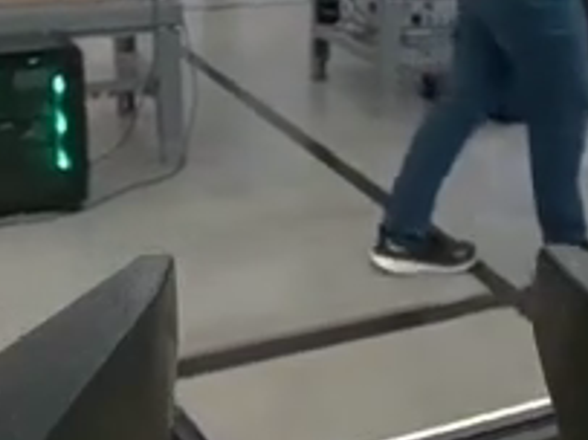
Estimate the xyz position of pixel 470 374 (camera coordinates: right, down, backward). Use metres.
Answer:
(0.366, 0.318, -2.010)

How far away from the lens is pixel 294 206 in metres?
2.77

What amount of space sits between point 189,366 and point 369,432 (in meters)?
0.41

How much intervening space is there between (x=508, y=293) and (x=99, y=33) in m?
1.35

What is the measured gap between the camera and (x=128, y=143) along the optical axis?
320.0cm

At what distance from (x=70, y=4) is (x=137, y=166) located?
1.924 feet

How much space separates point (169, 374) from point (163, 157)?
3.00 m

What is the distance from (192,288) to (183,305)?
8.4cm

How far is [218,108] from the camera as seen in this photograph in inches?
140.69

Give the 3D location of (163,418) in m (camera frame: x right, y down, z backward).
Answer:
(-0.013, 0.020, -0.097)

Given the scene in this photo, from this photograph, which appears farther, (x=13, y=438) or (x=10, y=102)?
(x=10, y=102)

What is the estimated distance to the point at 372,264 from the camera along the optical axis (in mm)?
2454

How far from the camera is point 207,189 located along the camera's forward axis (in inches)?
112.39

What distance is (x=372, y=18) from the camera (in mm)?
3747

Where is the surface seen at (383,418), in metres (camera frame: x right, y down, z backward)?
(0.170, 0.377, -1.860)

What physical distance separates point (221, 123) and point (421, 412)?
5.865 ft

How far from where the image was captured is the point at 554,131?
2.22 metres

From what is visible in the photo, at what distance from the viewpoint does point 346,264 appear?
2449mm

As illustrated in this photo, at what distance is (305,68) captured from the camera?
13.548 ft
